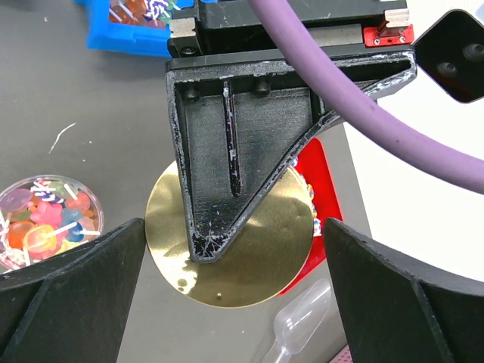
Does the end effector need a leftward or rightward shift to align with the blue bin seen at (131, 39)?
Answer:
left
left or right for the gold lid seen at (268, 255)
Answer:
right
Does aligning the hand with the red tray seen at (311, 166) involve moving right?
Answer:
yes
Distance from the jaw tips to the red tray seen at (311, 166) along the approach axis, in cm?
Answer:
25.8 centimetres
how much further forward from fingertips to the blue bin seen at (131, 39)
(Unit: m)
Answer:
0.227 metres
